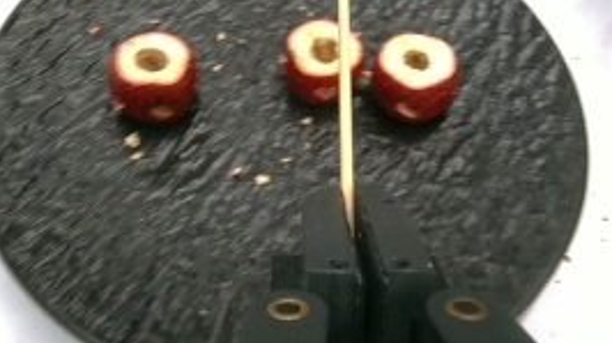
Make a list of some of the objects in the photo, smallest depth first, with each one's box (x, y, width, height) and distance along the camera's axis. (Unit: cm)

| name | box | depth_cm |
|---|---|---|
| red cored fruit piece | [108, 32, 90, 92] | 16.2 |
| red cored fruit piece | [370, 35, 92, 87] | 16.9 |
| red cored fruit piece | [283, 18, 81, 88] | 18.0 |

